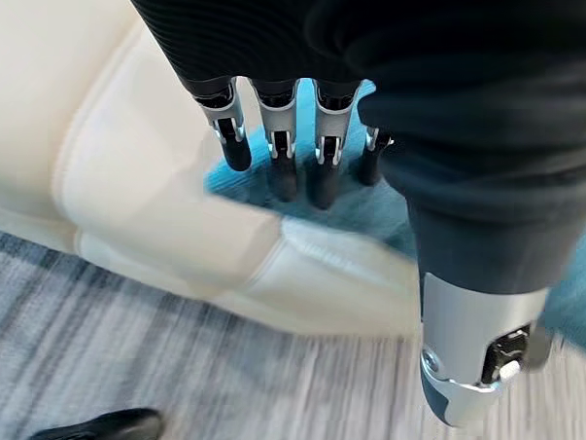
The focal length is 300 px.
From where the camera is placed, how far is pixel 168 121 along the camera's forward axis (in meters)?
0.239

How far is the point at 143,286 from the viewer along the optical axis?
1.783 ft

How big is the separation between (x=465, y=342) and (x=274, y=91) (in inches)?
4.20

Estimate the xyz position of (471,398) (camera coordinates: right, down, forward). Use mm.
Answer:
(42, 42, 68)

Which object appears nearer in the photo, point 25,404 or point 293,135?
point 293,135

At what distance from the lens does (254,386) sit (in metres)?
0.577

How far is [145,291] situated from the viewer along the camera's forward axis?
1.778 feet

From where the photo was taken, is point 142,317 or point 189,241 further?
point 142,317

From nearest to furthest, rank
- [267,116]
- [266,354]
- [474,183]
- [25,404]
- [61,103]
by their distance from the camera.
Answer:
1. [474,183]
2. [267,116]
3. [61,103]
4. [25,404]
5. [266,354]

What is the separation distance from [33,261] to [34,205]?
0.304 meters

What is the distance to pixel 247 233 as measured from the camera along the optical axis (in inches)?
10.45

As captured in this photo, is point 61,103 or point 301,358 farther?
point 301,358

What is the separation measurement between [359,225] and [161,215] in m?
0.161

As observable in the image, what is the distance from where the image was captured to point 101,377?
476 millimetres

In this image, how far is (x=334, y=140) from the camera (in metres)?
0.140

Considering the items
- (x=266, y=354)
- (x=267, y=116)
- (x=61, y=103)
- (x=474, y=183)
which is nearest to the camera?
(x=474, y=183)

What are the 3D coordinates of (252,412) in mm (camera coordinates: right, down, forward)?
(-77, 364, 563)

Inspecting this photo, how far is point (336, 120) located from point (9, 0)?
23.5 cm

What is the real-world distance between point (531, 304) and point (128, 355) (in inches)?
23.08

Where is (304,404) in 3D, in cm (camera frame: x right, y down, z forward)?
(2.4, 38.5, 61.8)

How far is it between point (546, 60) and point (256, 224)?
0.237 metres

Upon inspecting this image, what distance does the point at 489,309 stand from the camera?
55mm

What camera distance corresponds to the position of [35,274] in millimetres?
483
